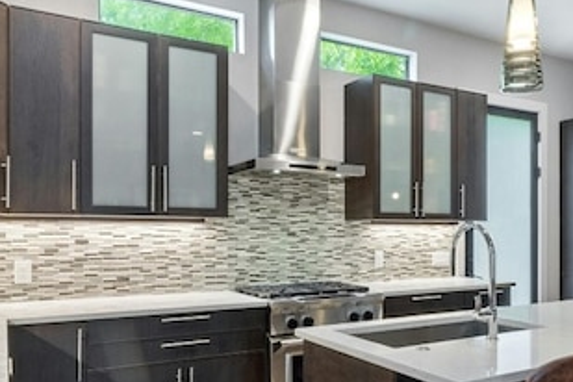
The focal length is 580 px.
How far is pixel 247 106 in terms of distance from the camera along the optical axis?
4.20 m

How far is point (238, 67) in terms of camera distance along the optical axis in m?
4.20

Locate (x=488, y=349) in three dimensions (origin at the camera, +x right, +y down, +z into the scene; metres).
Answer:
(0.69, 0.54, 1.85)

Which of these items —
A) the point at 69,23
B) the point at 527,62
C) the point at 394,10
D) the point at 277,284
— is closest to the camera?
the point at 527,62

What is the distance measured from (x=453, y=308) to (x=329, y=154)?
1.50m

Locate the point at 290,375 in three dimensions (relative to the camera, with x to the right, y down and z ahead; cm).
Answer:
(3, 111, 337)

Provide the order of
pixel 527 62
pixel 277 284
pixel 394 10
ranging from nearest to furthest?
pixel 527 62
pixel 277 284
pixel 394 10

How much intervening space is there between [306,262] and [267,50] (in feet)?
4.93

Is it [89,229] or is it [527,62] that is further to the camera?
[89,229]

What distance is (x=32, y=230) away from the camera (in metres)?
3.51

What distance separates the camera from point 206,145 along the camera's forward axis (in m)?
3.66

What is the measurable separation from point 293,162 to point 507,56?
1.73 m

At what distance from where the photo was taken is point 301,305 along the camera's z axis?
11.3 ft

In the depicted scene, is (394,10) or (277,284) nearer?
(277,284)

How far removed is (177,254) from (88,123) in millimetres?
976

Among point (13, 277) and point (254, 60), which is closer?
point (13, 277)

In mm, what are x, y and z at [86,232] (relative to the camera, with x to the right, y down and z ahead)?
(-1165, 267, 3631)

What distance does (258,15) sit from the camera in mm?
4297

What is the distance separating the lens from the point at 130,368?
120 inches

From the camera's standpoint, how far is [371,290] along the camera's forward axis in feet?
12.7

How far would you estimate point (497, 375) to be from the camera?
4.96ft

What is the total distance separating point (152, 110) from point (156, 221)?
70 centimetres

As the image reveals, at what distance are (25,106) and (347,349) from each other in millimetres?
2227
